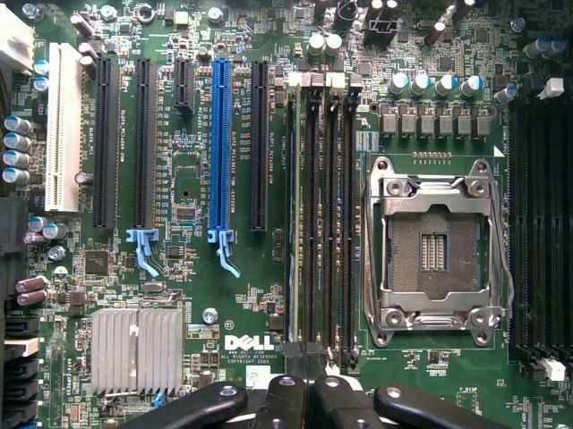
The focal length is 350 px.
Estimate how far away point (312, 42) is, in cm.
18.8
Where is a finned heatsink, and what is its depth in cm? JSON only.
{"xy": [137, 349], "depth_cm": 18.3}
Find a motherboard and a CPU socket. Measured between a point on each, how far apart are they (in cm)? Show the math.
Motherboard: pixel (193, 152), depth ≈ 19.4 cm
CPU socket: pixel (433, 250), depth ≈ 19.4 cm
Gap across the image ≈ 14.3 cm
Depth gap = 19.4 - 19.4 = 0.0 cm
Straight-line distance = √(gap across the image² + depth gap²) = √(14.3² + 0.0²) = 14.3 cm
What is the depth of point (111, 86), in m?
0.186
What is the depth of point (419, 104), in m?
0.198
